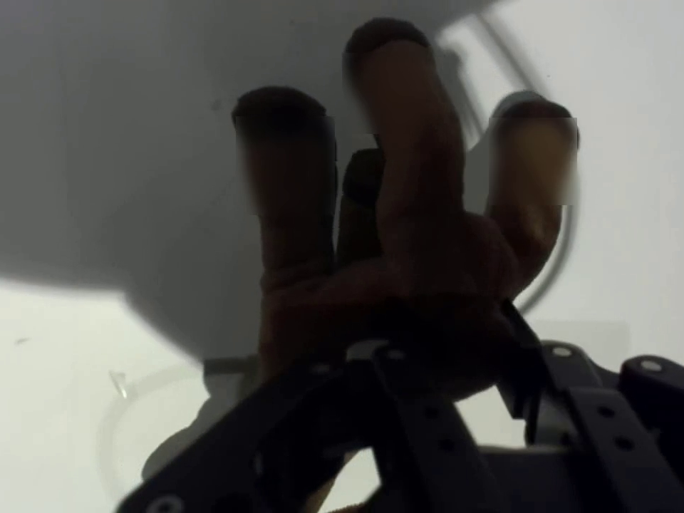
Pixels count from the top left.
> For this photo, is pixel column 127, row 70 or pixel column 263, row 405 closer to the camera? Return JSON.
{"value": "pixel column 263, row 405"}
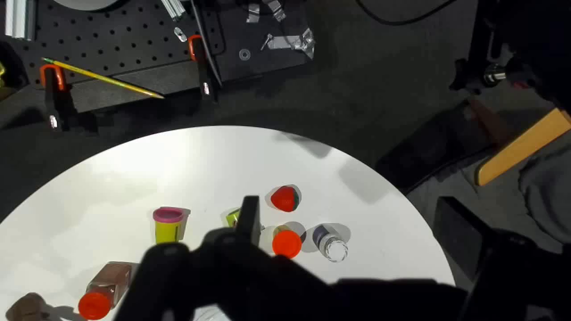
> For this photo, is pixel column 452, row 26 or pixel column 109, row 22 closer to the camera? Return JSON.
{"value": "pixel column 109, row 22"}
